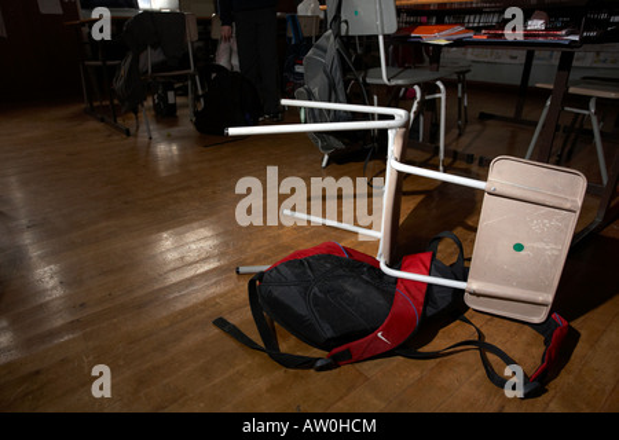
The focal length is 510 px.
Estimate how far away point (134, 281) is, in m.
1.468
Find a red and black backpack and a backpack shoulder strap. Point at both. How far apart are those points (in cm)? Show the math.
Red and black backpack: at (367, 310), depth ≈ 120.0 cm
Backpack shoulder strap: at (483, 347), depth ≈ 117.6 cm
Offset in the image plane ≈ 27.6 cm
Depth offset = 120.0 - 117.6 = 2.4 cm
Straight-line distance = √(offset in the image plane² + depth offset²) = √(27.6² + 2.4²) = 27.7 cm
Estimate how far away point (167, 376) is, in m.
1.133
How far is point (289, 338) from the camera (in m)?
1.249
